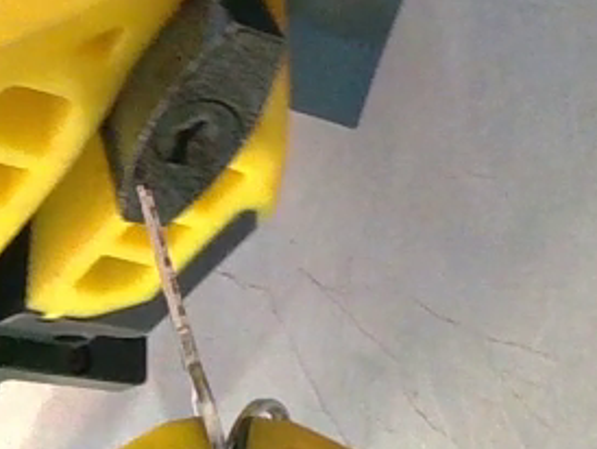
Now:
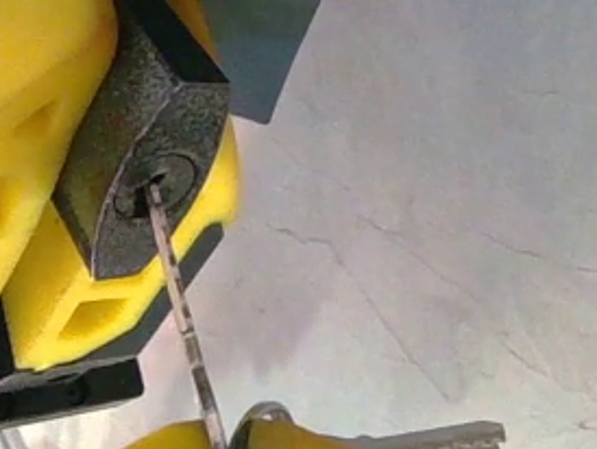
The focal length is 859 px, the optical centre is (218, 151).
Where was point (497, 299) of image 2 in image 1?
[412, 360]
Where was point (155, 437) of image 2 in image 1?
on the gripper
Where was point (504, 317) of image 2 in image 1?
[416, 377]
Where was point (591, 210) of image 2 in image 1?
[509, 286]
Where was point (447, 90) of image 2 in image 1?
[401, 163]
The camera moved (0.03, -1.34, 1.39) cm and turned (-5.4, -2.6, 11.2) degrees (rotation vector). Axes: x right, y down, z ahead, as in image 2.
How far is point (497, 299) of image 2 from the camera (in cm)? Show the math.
Match in image 1: (412, 360)
Lens distortion: small
With the camera's turn undone = (412, 360) rotated by (5.4, 2.6, -11.2) degrees = (479, 233)
Parallax in y = 233 - 299 = -66 px
Pixels from centre = 233 - 151 = 82 px
Depth = (focal length × move down - pixels from centre × move ahead) / parallax = (859 × (-1.34) - 82 × 1.39) / (-66) = (-1151.06 - 113.98) / (-66) = -1265.04 / (-66) = 19.2 cm
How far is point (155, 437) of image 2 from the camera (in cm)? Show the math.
Match in image 1: it moves with the camera, so can't triangulate
Estimated depth ≈ 8.5 cm
